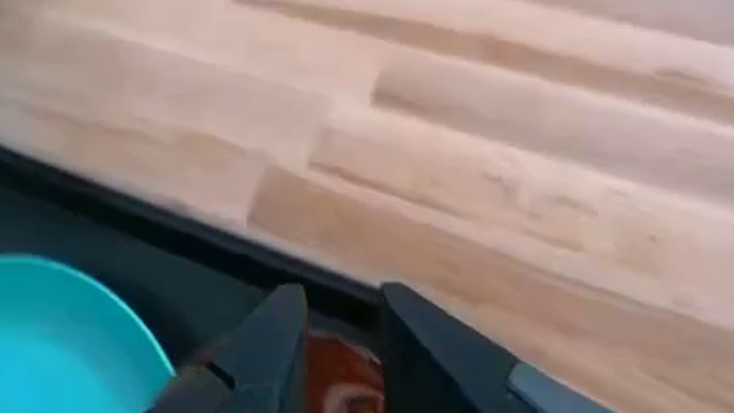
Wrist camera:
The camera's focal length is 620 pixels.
Operator: In terms of distance from the camera, does the spot at pixel column 683, row 391 exceed the spot at pixel column 21, row 213?
[A] No
[B] Yes
Robot: A
Operator: What is the direct line distance between the spot at pixel column 21, row 213 and the spot at pixel column 314, row 322?
[A] 54 millimetres
[B] 28 millimetres
[C] 206 millimetres
[D] 105 millimetres
Robot: C
Operator: Does the spot at pixel column 474, row 354 appear closer to the camera than the spot at pixel column 671, row 264 in this picture?
[A] Yes
[B] No
Robot: A
Operator: Give me the depth of the spot at pixel column 626, row 260.
[A] 333 millimetres
[B] 678 millimetres
Robot: A
